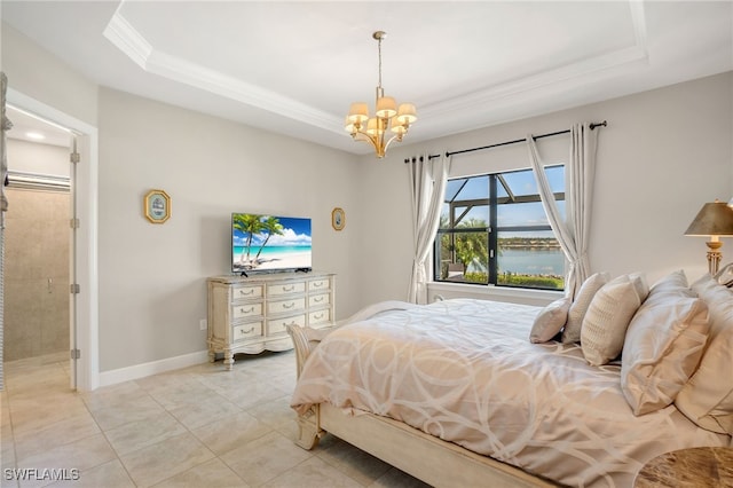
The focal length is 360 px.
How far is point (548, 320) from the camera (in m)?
1.971
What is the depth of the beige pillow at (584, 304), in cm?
199.6
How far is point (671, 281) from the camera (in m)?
1.969
